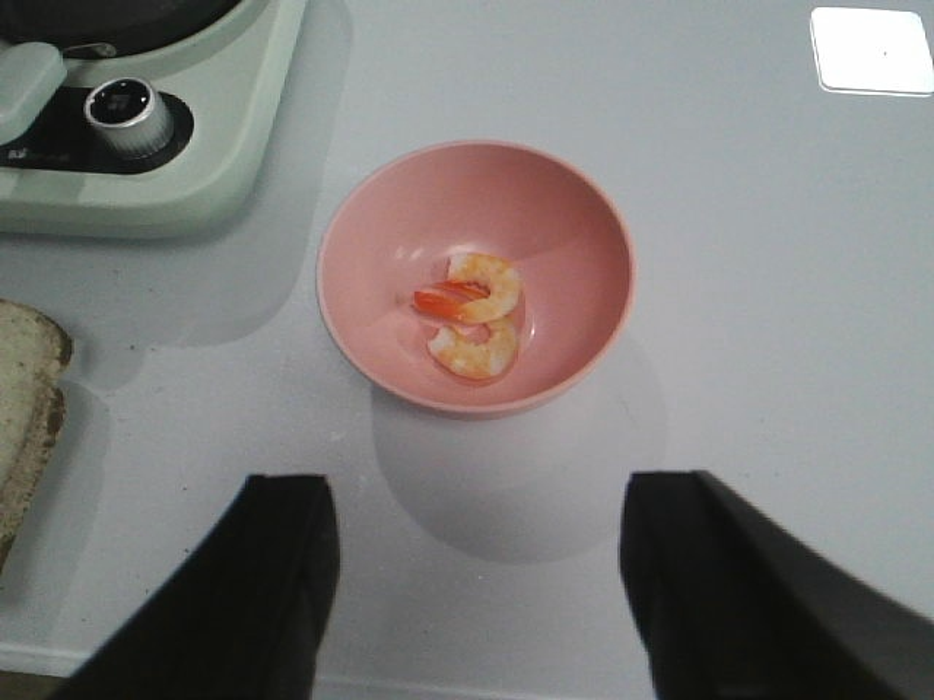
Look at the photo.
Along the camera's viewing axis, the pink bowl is 347 millimetres out.
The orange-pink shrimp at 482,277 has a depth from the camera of 351 millimetres.
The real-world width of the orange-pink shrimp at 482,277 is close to 42 millimetres.
